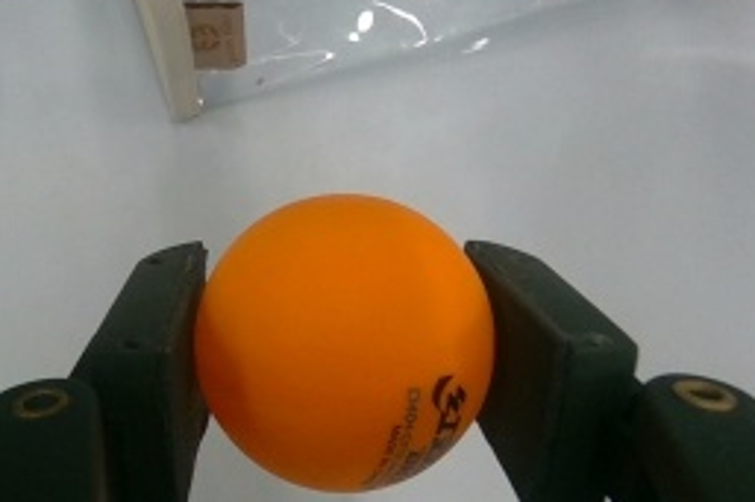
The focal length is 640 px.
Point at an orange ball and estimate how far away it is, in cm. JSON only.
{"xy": [345, 321], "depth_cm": 8.3}
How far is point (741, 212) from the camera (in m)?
0.222
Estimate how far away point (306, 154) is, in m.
0.239
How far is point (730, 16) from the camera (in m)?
0.229
